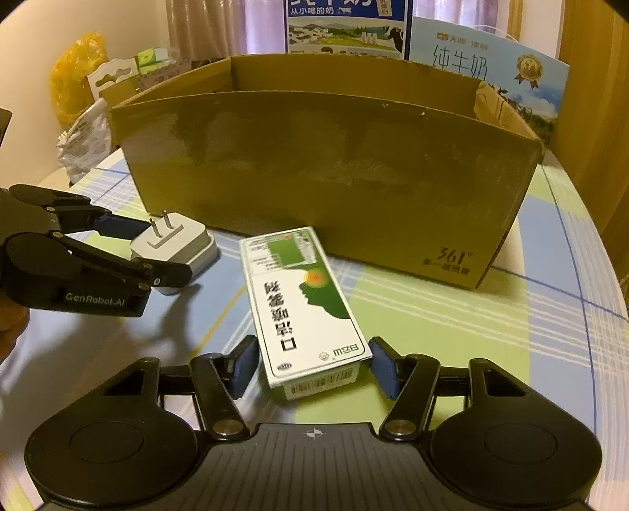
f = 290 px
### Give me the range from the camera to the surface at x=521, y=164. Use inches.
I'd estimate 5.0 in.

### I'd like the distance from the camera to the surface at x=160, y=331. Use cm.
Close to 18.8 cm.

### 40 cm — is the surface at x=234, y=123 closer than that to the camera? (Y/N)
Y

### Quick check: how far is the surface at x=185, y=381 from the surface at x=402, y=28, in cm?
roughly 52.3 cm

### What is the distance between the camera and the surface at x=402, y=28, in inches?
Looks like 13.1 in.

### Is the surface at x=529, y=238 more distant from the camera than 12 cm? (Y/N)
Y

